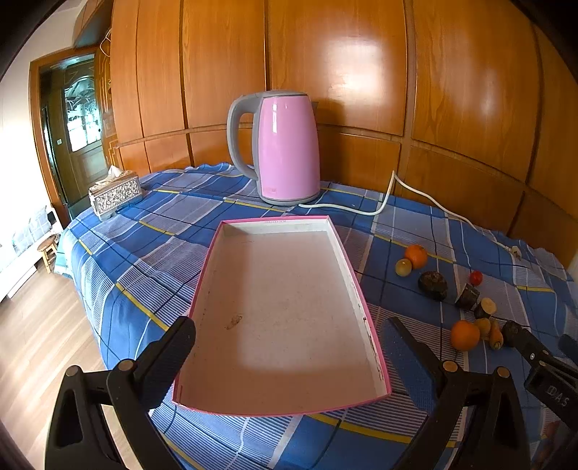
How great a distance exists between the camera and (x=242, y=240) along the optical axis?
371 mm

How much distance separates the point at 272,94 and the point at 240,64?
333mm

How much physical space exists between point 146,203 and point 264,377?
60.9 cm

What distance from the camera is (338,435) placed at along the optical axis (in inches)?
5.66

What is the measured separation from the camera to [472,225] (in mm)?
405

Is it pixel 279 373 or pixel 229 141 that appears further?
pixel 229 141

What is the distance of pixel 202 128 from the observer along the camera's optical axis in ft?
2.29

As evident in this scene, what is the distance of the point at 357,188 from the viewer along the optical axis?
1.784 ft

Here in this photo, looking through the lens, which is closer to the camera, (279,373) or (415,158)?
(279,373)

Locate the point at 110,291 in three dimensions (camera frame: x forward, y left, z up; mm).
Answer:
(284, 300, -67)

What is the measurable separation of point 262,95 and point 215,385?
467 mm

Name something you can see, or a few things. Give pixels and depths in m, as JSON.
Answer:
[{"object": "pink-edged shallow box", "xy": [285, 317], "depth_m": 0.249}, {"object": "pink electric kettle", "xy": [285, 148], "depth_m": 0.406}, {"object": "patterned tissue box", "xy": [115, 195], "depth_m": 0.503}]

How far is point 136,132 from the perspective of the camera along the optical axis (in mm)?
857

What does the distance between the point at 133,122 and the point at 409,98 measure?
1.25 m

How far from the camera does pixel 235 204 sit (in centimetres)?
49.5

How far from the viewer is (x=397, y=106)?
407 millimetres

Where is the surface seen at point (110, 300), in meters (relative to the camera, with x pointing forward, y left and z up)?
(0.273, 0.291, -0.080)

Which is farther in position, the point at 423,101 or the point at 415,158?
the point at 415,158
